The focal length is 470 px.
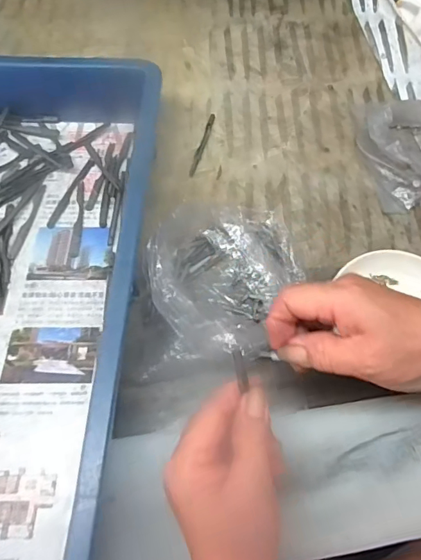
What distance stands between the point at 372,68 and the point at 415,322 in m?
0.387

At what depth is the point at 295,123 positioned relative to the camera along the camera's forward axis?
493 mm

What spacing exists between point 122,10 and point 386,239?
0.425m

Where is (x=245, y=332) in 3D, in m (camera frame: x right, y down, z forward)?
(0.027, 0.037, 0.353)

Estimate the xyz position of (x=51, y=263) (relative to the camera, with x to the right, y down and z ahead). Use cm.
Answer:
(-13.9, -1.8, 42.9)

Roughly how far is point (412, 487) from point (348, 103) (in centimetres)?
38.2

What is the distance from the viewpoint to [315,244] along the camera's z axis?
1.435 feet

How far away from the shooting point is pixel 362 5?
0.558 m

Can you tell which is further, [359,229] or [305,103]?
[305,103]

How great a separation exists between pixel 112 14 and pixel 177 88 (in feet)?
0.476

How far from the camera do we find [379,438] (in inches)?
14.47

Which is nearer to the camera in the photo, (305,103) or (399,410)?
(399,410)

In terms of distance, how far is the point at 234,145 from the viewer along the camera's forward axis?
0.490 meters

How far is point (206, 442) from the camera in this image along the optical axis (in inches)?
10.84

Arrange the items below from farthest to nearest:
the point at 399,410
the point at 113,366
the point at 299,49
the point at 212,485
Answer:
the point at 299,49
the point at 399,410
the point at 113,366
the point at 212,485

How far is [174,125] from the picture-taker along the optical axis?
0.495 m

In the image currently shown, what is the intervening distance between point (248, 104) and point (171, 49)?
0.393ft

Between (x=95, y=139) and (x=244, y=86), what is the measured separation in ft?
0.589

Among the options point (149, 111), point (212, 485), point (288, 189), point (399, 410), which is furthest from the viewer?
point (288, 189)

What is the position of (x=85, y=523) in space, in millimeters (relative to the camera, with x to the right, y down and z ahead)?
(-67, 131, 285)

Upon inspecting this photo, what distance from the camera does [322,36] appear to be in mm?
541

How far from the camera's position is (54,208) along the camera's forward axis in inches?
17.76

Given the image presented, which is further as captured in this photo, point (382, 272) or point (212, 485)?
point (382, 272)
